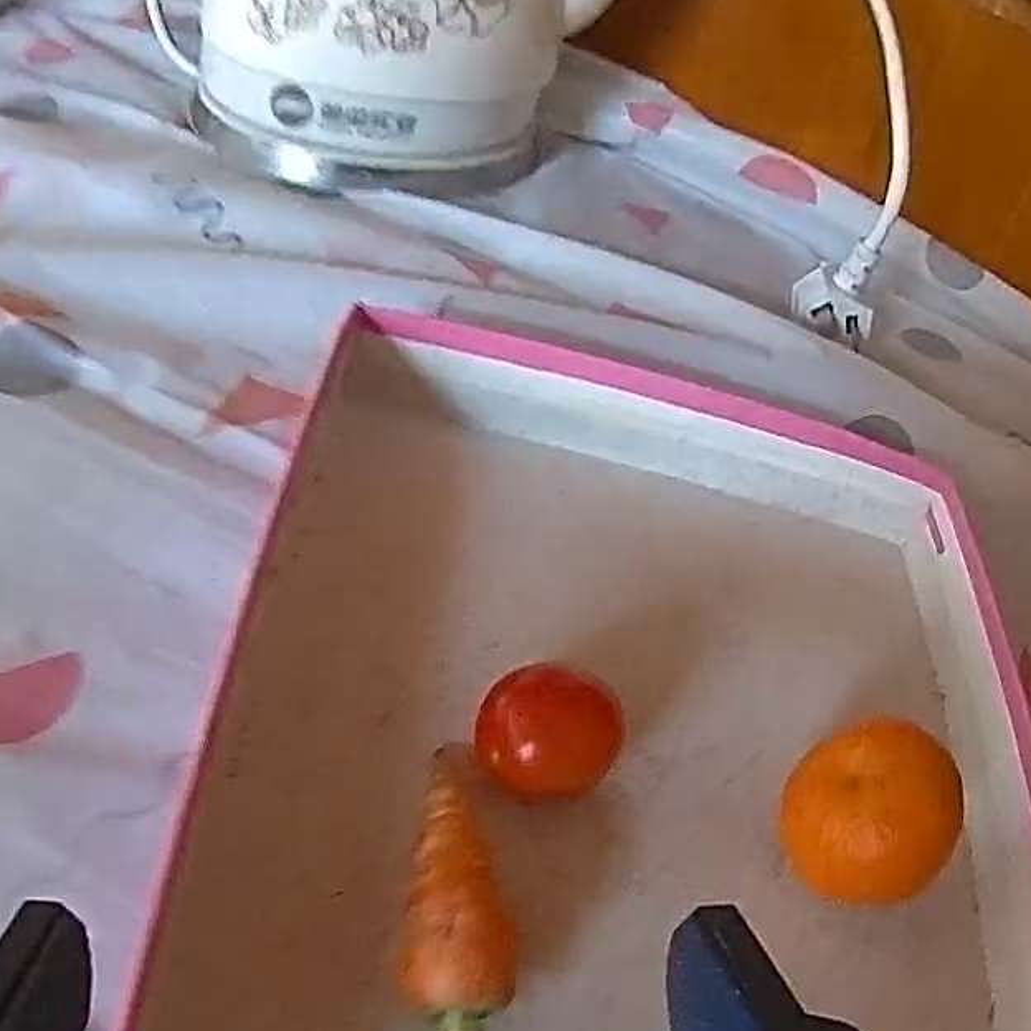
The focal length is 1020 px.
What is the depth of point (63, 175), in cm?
32.9
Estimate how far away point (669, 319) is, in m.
0.309
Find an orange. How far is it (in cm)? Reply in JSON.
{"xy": [874, 795], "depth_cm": 18.5}
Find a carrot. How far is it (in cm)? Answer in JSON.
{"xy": [461, 952], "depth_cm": 16.6}
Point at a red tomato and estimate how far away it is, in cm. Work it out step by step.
Location: (544, 729)
Edges: (475, 731), (623, 731)
Span in the image = 623 − 475 = 148 px
Actual span ≈ 3.0 cm
Depth = focal length × actual span ÷ span in the image = 1020 × 3.0 ÷ 148 = 20.7 cm
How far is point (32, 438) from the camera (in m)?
0.255
